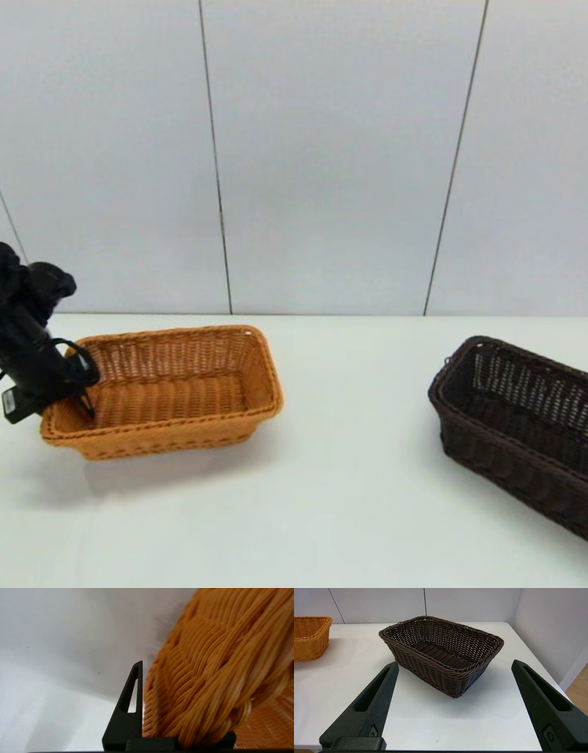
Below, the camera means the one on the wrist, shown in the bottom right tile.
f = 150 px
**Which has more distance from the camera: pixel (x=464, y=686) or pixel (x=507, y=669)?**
pixel (x=507, y=669)

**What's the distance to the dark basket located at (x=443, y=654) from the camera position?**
47.7 cm

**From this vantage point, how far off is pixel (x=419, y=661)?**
33.7 cm

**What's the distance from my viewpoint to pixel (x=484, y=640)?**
39.5 cm

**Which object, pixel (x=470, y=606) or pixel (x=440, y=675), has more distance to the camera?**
pixel (x=470, y=606)

